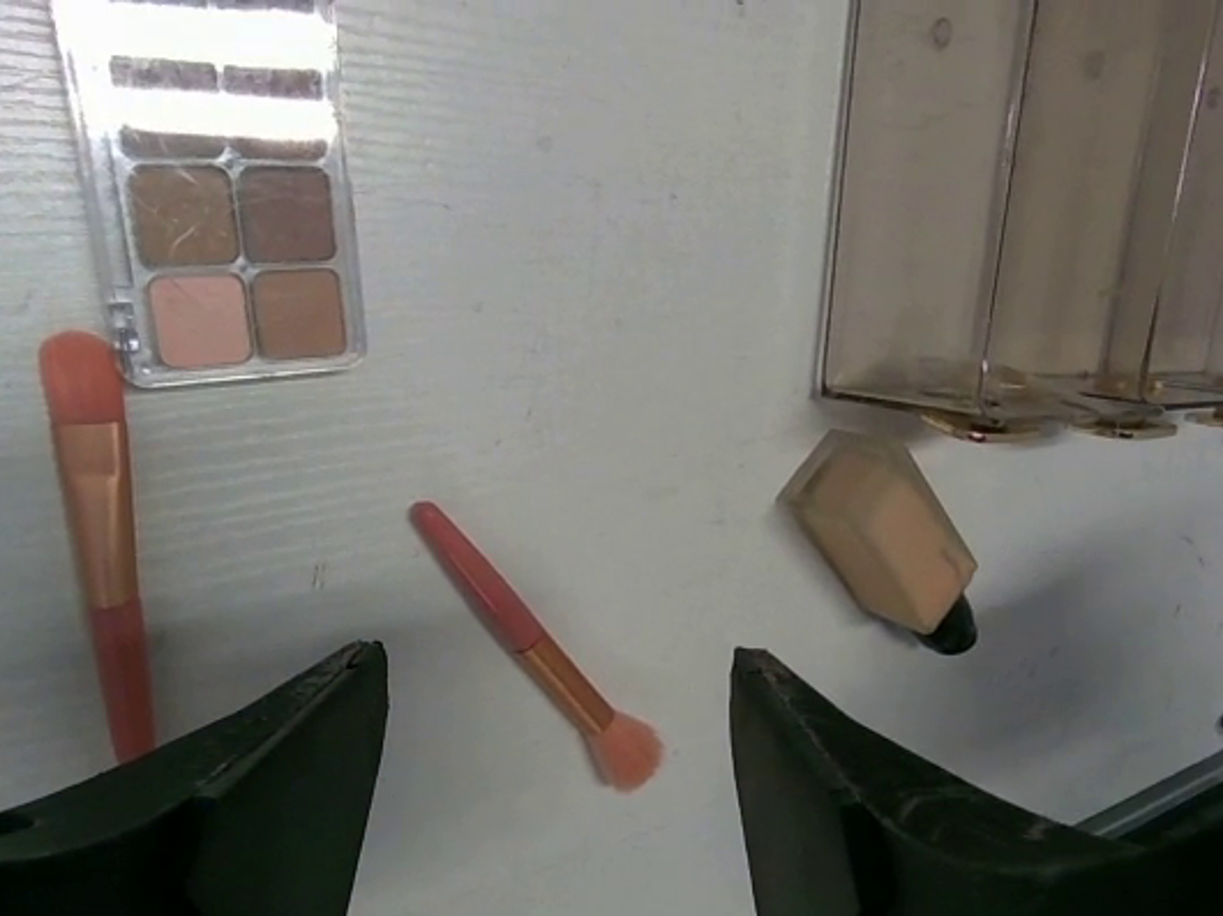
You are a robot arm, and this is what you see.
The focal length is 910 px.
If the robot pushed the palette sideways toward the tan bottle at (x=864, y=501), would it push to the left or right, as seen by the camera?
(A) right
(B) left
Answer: A
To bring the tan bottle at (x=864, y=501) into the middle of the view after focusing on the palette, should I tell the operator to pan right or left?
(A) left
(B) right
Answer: B
